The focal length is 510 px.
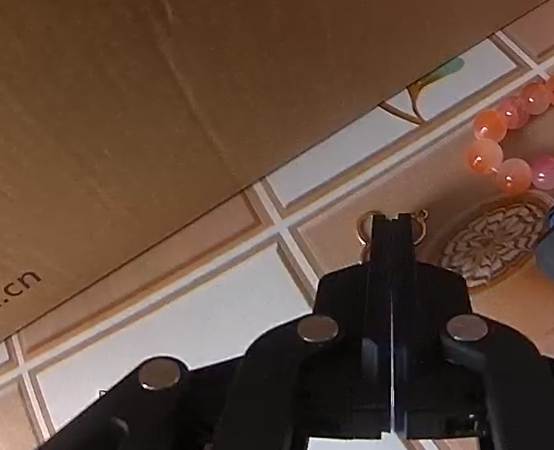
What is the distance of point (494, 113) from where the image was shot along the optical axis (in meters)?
0.131

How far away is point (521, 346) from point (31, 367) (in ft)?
0.454

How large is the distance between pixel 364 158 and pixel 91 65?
85 millimetres

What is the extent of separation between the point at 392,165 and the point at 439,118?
0.071 feet

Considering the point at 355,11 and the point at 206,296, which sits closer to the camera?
the point at 355,11

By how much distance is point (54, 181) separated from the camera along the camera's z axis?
10.6 cm

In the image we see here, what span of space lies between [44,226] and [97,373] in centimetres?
4.8

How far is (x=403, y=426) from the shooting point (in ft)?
0.252

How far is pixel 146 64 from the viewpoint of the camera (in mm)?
93

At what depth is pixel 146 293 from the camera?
14.4 centimetres

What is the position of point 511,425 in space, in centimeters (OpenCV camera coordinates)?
(3.0, 3.0, 6.1)

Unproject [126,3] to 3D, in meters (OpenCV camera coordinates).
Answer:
(-0.028, -0.036, 0.079)

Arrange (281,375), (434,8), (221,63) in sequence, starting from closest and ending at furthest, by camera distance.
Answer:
(281,375), (221,63), (434,8)

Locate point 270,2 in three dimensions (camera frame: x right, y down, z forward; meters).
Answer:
(-0.003, -0.044, 0.095)

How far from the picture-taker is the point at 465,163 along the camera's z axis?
0.448 feet

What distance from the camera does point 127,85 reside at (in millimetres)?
95

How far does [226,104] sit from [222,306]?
0.182ft

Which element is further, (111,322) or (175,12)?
(111,322)

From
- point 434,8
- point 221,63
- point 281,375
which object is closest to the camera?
point 281,375

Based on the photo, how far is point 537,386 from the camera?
6.6 centimetres

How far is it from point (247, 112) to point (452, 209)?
0.202ft

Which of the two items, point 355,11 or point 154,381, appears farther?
point 355,11

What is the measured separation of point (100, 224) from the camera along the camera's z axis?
12.6 cm
